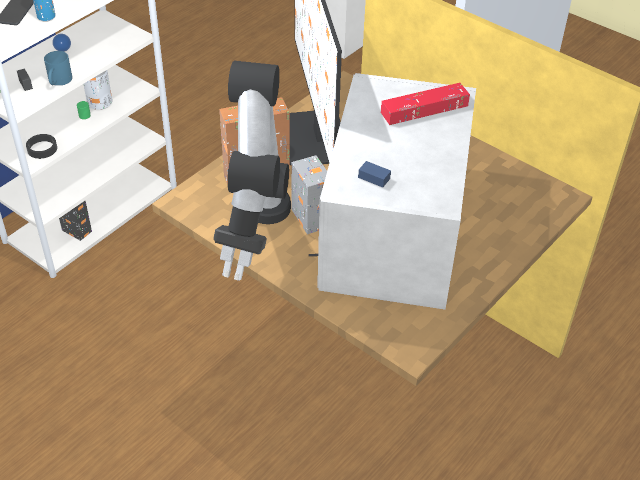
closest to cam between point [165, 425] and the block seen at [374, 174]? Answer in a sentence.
Comparing point [165, 425] with the block seen at [374, 174], the nearer to the camera is the block seen at [374, 174].
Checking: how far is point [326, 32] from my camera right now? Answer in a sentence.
Measured from the camera, point [326, 32] is 7.2 feet away.
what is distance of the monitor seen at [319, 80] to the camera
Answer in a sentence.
The camera sees the monitor seen at [319, 80] at a depth of 7.8 feet.
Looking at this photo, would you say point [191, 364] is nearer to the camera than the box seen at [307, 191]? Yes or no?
no
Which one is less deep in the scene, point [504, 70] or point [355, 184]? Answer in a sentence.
Comparing how far point [504, 70] and point [355, 184] are from the camera, the nearer is point [355, 184].
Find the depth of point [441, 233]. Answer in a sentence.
Point [441, 233] appears at a camera distance of 6.7 feet.
